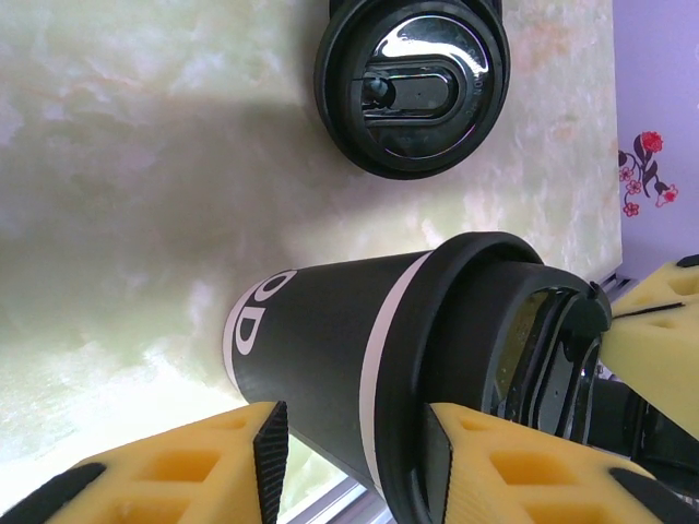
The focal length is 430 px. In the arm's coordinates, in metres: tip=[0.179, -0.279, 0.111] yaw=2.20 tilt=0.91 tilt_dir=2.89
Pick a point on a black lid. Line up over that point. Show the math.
Black lid: at (413, 73)
Where the gripper would land: (175, 340)
Error right in the image ≈ 0.074 m
Error up in the image ≈ 0.110 m
Image right, in the arm's axes = (cos(yaw), sin(yaw)) = (cos(2.20), sin(2.20)) = (-0.589, 0.808)
Image up, in the arm's axes = (-sin(yaw), cos(yaw)) = (-0.808, -0.589)
Move = error right * image right + error up * image up = 0.074 * (-0.589, 0.808) + 0.110 * (-0.808, -0.589) = (-0.132, -0.005) m
Goal = tip + move = (0.179, -0.279) + (-0.132, -0.005) = (0.047, -0.284) m
Length of the move = sqrt((-0.132)^2 + (-0.005)^2) = 0.132 m
Already lined up (within 0.02 m)? 0.132 >= 0.02, so no
